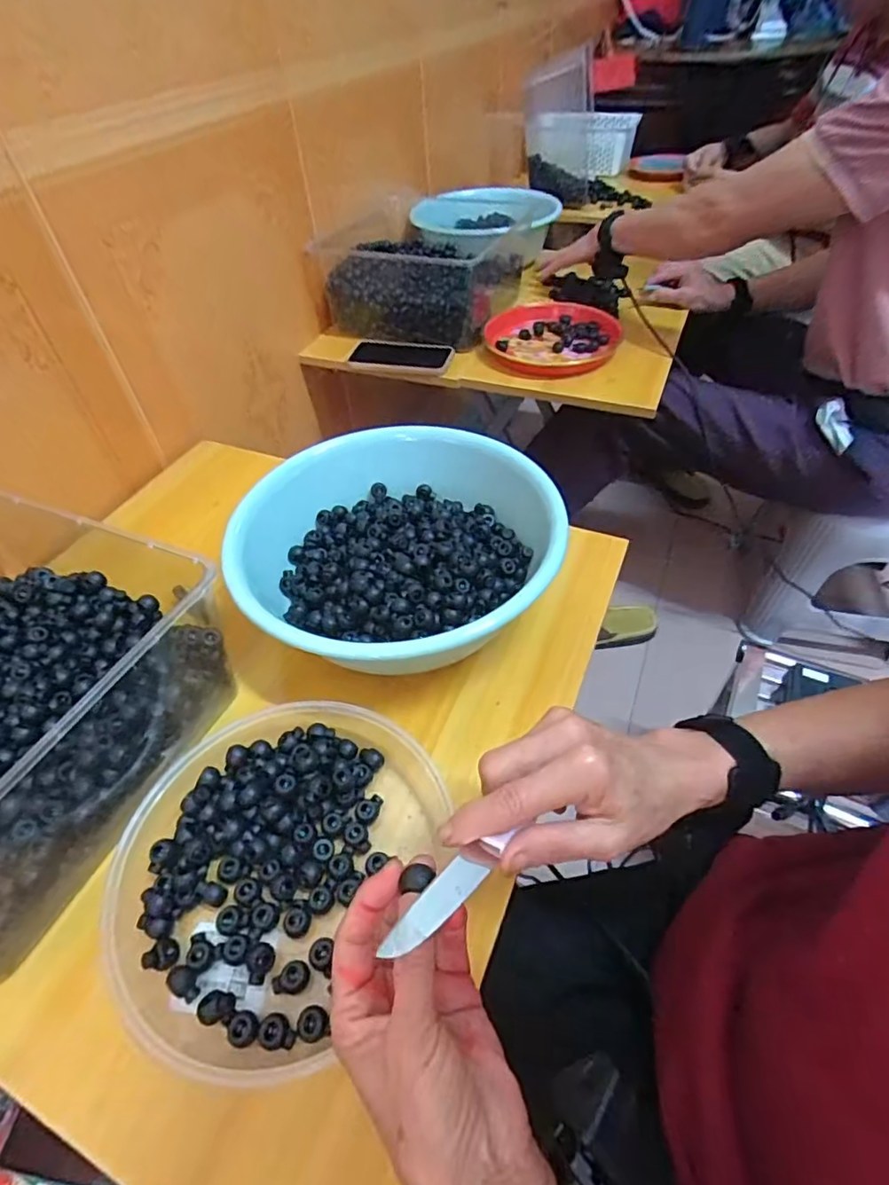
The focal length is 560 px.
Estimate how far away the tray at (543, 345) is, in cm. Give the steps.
Opposite edges: (482, 334), (618, 344)
Actual size ≈ 22.8 cm
Size in the image = √((618 - 482)² + (344 - 334)²) = 136 px
Distance = focal length · actual size / size in the image = 560 · 22.8 / 136 = 93.9 cm
